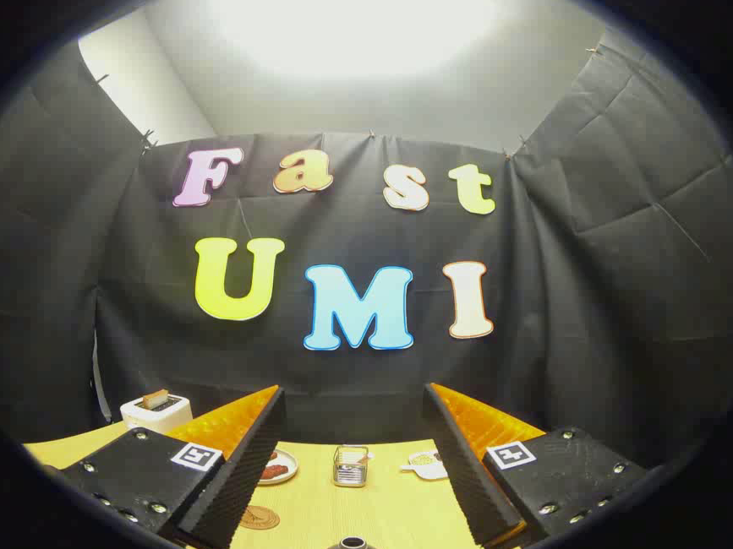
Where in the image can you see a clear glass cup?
(350, 465)

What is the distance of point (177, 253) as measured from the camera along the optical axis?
33.59 inches

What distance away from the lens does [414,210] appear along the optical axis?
0.944 meters

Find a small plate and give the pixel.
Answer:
(277, 469)

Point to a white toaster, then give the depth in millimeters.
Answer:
[155,410], 428 millimeters

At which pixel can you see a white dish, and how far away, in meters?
[427,465], 0.508 meters

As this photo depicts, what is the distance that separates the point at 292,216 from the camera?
91.1 centimetres

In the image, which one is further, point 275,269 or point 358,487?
point 275,269

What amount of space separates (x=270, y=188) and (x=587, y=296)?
1.160 m

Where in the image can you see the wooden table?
(391, 514)

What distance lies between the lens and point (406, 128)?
7.196 feet

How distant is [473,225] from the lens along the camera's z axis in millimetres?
942

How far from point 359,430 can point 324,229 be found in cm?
75.0

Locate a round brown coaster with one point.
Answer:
(259, 518)

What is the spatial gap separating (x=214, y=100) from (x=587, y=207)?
303.4cm

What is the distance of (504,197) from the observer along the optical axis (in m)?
1.002

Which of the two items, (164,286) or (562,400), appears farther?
(164,286)

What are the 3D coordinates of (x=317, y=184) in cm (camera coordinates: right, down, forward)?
(-17.8, -38.1, 96.1)

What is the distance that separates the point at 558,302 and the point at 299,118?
8.561 ft

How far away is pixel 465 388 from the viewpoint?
771 millimetres

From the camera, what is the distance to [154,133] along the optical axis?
1225mm

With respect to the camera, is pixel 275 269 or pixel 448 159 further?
pixel 448 159

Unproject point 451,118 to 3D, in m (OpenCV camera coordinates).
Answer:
(0.763, -1.573, 1.988)
